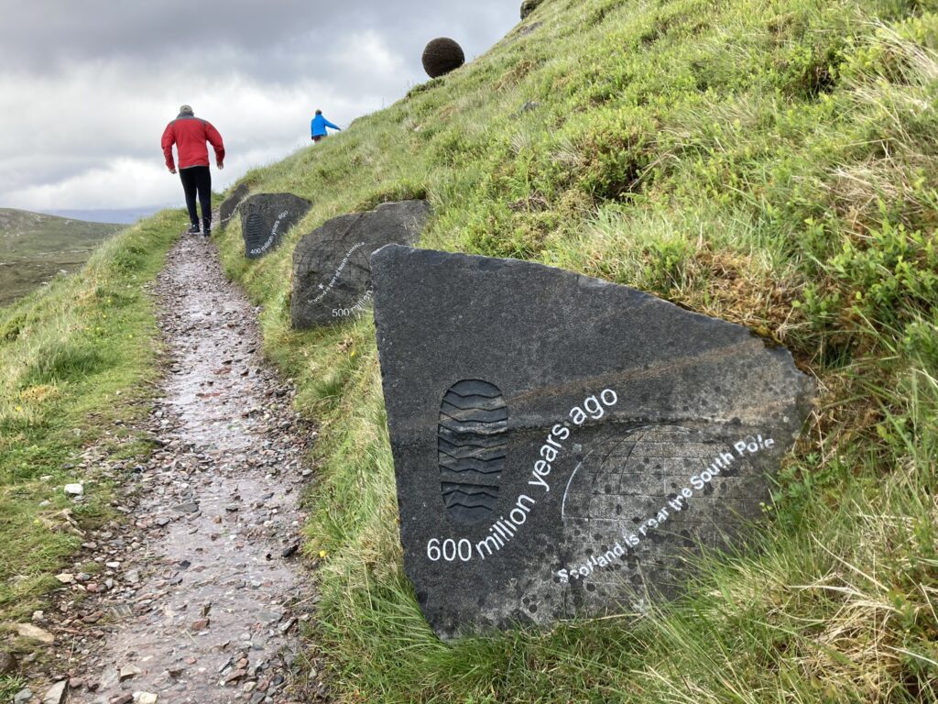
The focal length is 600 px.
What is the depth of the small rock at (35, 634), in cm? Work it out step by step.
Edges: (15, 627), (54, 639)
Physical size ≈ 29.1 cm
Size in the image = √((54 − 15)² + (639 − 627)²) = 41 px
Distance from the camera = focal length × physical size / size in the image = 600 × 29.1 / 41 = 425.9 cm
